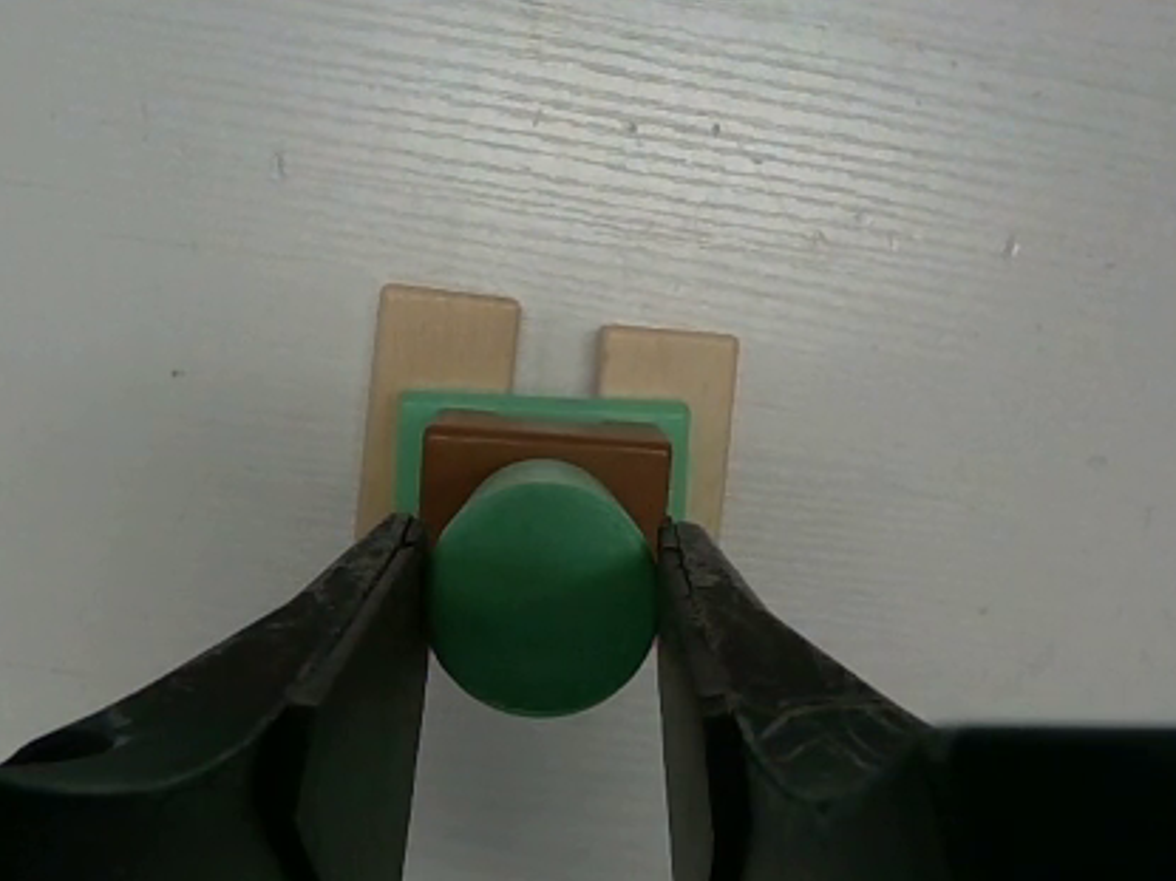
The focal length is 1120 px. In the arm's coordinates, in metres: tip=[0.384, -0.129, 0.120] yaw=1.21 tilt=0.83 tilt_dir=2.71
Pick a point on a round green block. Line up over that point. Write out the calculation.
Round green block: at (539, 567)
Where the gripper would land: (545, 546)
Offset right in the image: about -0.001 m
Offset up in the image: about 0.000 m
Image right, in the arm's axes = (cos(yaw), sin(yaw)) = (cos(1.21), sin(1.21)) = (0.353, 0.936)
Image up, in the arm's axes = (-sin(yaw), cos(yaw)) = (-0.936, 0.353)
Move = offset right * image right + offset up * image up = -0.001 * (0.353, 0.936) + 0.000 * (-0.936, 0.353) = (0.000, -0.001) m
New position = tip + move = (0.384, -0.129) + (0.000, -0.001) = (0.384, -0.130) m
Length of the move = sqrt(0.000^2 + (-0.001)^2) = 0.001 m
Lined up to begin with (within 0.02 m)? 0.001 < 0.02, so yes
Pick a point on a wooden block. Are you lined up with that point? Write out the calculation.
Wooden block: at (440, 338)
Where the gripper would land: (545, 546)
Offset right in the image: about -0.020 m
Offset up in the image: about 0.030 m
Image right, in the arm's axes = (cos(yaw), sin(yaw)) = (cos(1.21), sin(1.21)) = (0.353, 0.936)
Image up, in the arm's axes = (-sin(yaw), cos(yaw)) = (-0.936, 0.353)
Move = offset right * image right + offset up * image up = -0.020 * (0.353, 0.936) + 0.030 * (-0.936, 0.353) = (-0.035, -0.008) m
New position = tip + move = (0.384, -0.129) + (-0.035, -0.008) = (0.349, -0.137) m
Length of the move = sqrt((-0.035)^2 + (-0.008)^2) = 0.036 m
Lined up (within 0.02 m)? 0.036 >= 0.02, so no
